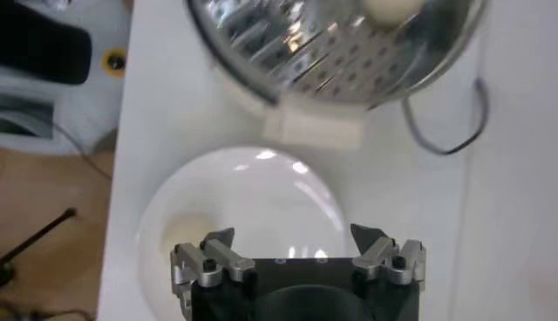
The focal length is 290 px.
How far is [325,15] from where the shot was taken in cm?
31.4

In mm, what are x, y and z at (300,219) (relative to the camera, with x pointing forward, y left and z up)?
(455, -30, -84)

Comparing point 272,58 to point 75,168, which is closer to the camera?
point 272,58

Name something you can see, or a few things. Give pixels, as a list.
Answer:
- power cord (447, 152)

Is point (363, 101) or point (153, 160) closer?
point (363, 101)

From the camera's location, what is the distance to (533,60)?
0.535 metres

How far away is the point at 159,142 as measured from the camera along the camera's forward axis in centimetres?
42.0

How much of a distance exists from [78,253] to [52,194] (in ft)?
0.786

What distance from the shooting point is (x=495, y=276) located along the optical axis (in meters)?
0.528

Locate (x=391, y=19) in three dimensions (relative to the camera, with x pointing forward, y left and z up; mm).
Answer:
(317, -123, 163)

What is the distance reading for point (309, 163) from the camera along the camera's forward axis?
0.465 metres

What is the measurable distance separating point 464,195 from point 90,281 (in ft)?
4.118

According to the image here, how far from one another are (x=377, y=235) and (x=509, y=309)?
1.791 feet

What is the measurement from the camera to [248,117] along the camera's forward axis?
1.456ft

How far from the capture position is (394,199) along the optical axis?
495 millimetres

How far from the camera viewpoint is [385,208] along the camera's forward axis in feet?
1.612

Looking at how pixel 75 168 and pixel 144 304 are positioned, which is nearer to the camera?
pixel 144 304

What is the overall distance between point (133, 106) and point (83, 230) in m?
0.903
